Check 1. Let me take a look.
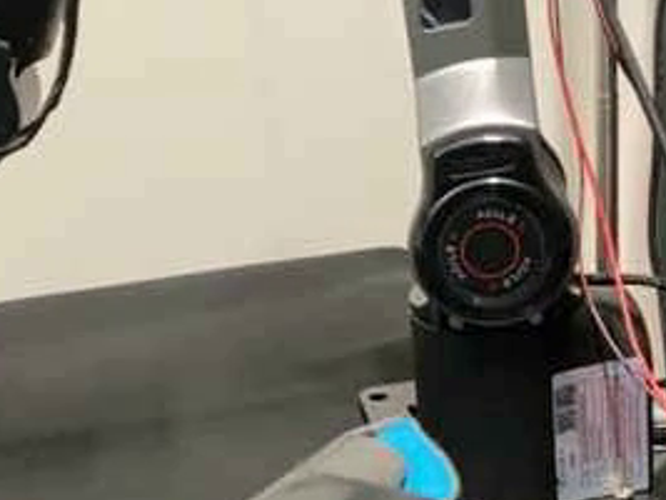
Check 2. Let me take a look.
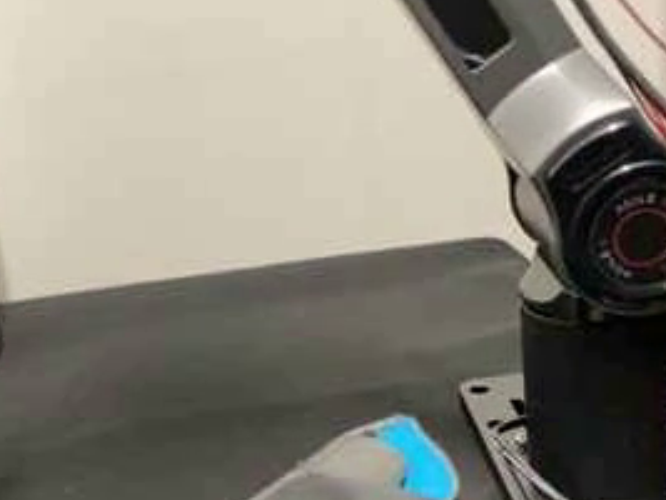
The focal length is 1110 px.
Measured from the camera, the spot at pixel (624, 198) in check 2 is 15.3 inches away.
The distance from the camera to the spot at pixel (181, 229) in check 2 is 33.1 inches.
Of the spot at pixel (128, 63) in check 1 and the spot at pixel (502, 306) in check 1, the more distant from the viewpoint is the spot at pixel (128, 63) in check 1.
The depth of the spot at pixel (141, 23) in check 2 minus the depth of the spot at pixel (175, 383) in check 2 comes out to 5.6 inches.
